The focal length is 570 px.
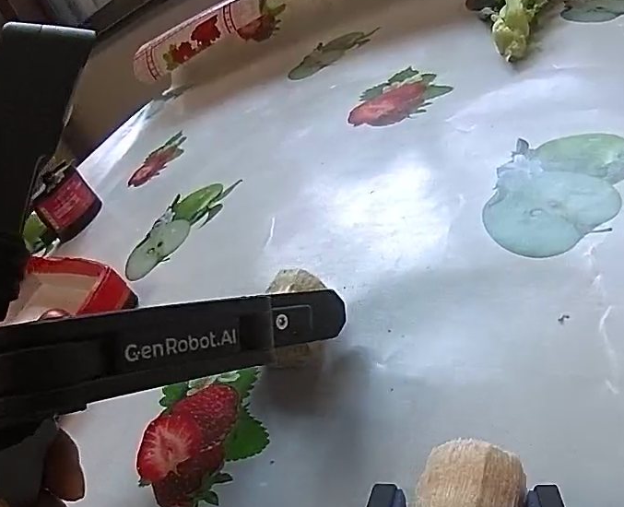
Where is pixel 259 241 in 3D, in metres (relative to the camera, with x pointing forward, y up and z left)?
(0.322, 0.007, 0.030)

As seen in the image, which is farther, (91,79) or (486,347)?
(91,79)

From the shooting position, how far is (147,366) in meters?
0.134

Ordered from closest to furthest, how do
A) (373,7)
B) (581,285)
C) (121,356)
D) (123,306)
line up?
(121,356), (581,285), (123,306), (373,7)

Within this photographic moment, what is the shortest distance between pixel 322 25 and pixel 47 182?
12.74 inches

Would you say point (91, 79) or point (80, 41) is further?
point (91, 79)

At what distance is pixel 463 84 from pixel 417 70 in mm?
63

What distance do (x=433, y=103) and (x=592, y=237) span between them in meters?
0.176

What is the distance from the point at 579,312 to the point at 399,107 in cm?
22.7

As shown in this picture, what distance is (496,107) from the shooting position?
1.033 ft

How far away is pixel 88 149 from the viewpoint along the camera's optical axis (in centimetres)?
222.9

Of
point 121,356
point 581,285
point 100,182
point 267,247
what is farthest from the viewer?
point 100,182

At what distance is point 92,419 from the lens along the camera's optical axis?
282 millimetres

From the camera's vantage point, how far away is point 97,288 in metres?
0.321

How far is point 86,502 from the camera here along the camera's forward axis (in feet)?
0.781

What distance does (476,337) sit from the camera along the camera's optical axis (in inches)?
7.67

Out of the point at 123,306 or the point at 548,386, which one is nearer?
the point at 548,386

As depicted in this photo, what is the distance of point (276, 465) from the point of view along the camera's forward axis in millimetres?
198

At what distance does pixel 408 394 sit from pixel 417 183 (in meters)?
0.130

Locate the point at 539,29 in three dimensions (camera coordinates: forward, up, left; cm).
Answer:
(38.1, 17.5, -15.8)

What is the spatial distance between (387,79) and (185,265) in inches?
8.09

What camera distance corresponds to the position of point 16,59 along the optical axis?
0.131m

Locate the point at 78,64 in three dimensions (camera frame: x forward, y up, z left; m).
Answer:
(0.141, 0.053, 0.066)
